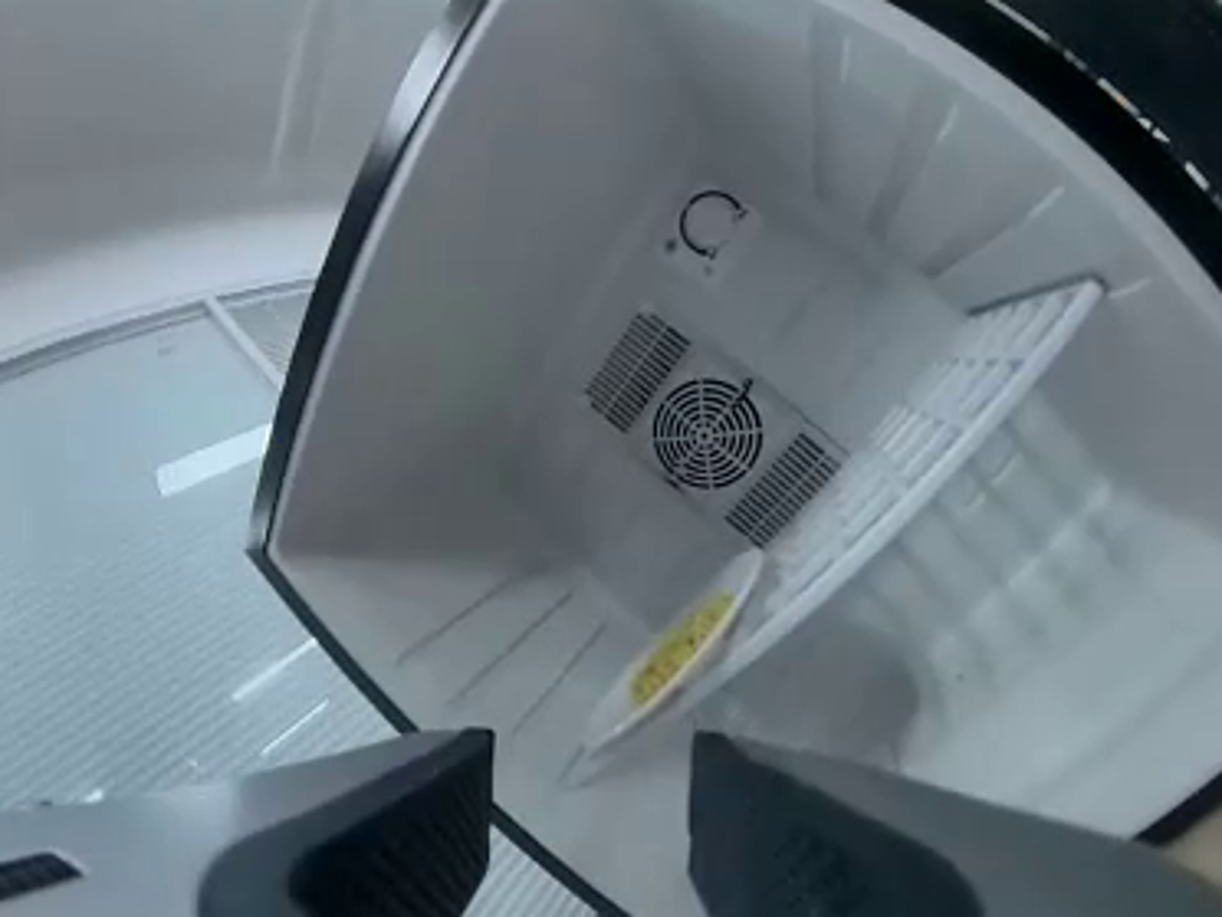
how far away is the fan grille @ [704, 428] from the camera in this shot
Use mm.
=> The fan grille @ [704, 428] sits about 352 millimeters away.
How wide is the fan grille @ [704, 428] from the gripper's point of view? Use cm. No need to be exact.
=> 8 centimeters wide.
